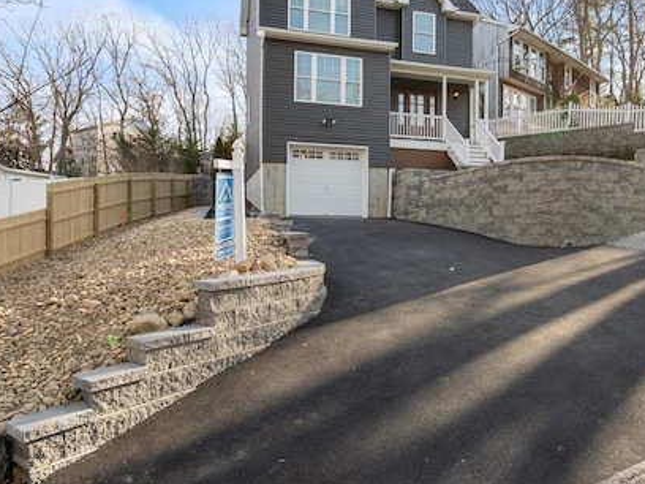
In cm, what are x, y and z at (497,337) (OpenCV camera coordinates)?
(177, 96, 452)

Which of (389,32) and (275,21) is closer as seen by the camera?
(275,21)

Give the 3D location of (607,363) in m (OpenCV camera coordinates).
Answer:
(2.54, 1.07, 3.93)

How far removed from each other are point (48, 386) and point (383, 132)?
40.7 feet

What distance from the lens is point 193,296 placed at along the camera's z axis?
4617 millimetres

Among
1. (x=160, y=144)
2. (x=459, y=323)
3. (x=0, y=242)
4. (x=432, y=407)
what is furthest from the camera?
(x=160, y=144)

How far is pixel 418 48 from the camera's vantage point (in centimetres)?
1761

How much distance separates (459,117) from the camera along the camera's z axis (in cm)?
1802

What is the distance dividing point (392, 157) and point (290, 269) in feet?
37.4

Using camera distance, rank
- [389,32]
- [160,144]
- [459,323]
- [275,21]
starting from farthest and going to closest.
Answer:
1. [160,144]
2. [389,32]
3. [275,21]
4. [459,323]

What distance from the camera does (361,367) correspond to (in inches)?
160

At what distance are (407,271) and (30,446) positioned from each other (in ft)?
16.5

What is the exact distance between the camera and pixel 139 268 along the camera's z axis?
6.12 metres

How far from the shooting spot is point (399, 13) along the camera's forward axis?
17633 millimetres

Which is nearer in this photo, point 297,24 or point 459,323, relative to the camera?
point 459,323

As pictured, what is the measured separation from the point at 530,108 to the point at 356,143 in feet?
48.3

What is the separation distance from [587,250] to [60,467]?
8.59 metres

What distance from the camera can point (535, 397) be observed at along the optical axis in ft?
11.4

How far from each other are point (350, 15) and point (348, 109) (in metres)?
3.28

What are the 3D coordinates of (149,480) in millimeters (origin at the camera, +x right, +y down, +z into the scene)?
(-1061, 1471, 3032)

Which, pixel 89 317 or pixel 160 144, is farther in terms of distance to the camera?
pixel 160 144

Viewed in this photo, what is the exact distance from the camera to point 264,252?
6.37 meters

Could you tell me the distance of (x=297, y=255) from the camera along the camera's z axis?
6.71m
